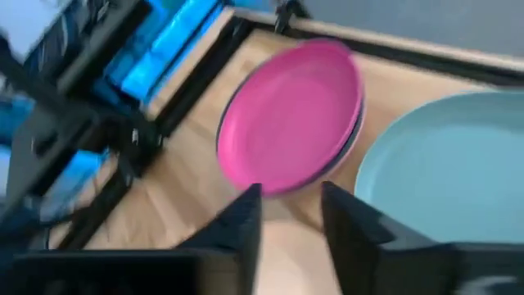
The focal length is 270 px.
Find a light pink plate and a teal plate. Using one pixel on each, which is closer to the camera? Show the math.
Light pink plate: at (291, 114), depth ≈ 32.3 cm
Teal plate: at (440, 175), depth ≈ 21.7 cm
Compare the depths: 21.7 < 32.3
Answer: teal plate
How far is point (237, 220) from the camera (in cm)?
7.1
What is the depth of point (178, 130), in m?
0.58
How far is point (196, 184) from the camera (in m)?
0.47
